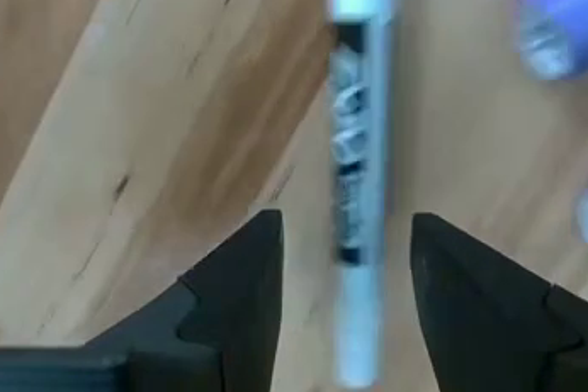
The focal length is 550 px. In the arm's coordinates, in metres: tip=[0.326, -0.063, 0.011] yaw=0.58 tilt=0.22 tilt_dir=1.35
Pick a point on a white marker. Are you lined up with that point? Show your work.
White marker: pixel (352, 202)
Spot straight below the gripper: (355, 239)
Error right in the image ≈ -0.001 m
Error up in the image ≈ 0.008 m
Image right, in the arm's axes = (cos(yaw), sin(yaw)) = (cos(0.58), sin(0.58)) = (0.836, 0.548)
Image up, in the arm's axes = (-sin(yaw), cos(yaw)) = (-0.548, 0.836)
Move = error right × image right + error up × image up = -0.001 × (0.836, 0.548) + 0.008 × (-0.548, 0.836) = (-0.005, 0.006) m
New position = tip + move = (0.326, -0.063) + (-0.005, 0.006) = (0.321, -0.057) m
Length of the move = √((-0.005)² + 0.006²) = 0.008 m
Lined up (within 0.02 m)? 0.008 < 0.02, so yes
